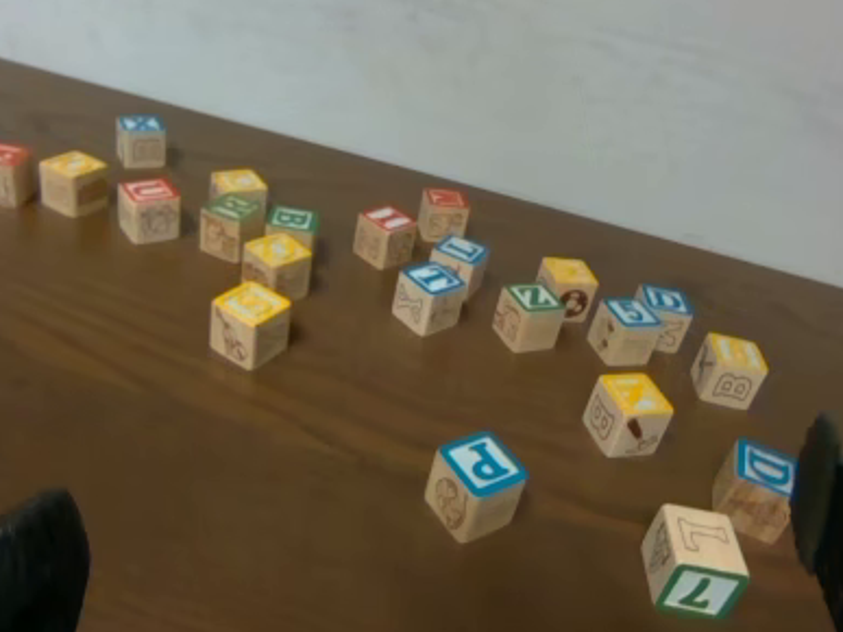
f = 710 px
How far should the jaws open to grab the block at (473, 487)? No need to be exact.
4cm.
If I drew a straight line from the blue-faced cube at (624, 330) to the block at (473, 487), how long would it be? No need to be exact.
17cm.
